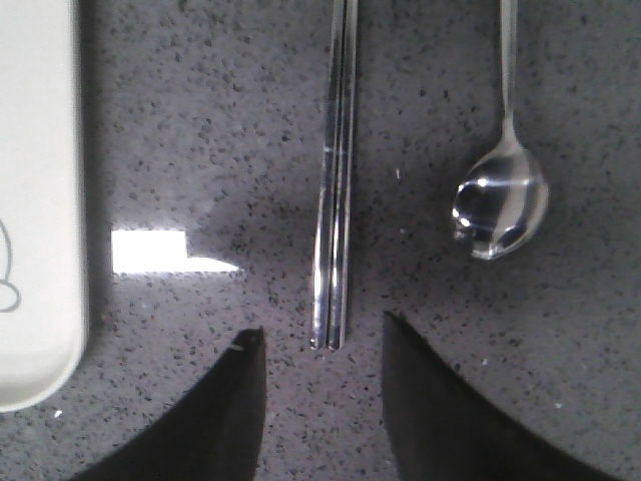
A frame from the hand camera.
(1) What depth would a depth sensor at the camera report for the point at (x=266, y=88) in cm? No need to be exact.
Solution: 19 centimeters.
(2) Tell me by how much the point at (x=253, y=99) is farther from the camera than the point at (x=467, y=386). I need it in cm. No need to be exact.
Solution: 10 centimeters.
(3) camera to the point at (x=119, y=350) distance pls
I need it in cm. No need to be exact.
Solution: 20 centimeters.
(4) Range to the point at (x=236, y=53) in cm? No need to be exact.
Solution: 18 centimeters.
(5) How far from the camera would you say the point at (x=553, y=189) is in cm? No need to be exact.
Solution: 20 centimeters.
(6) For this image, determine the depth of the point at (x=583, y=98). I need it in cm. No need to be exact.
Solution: 19 centimeters.
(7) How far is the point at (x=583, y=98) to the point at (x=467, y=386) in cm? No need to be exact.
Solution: 15 centimeters.
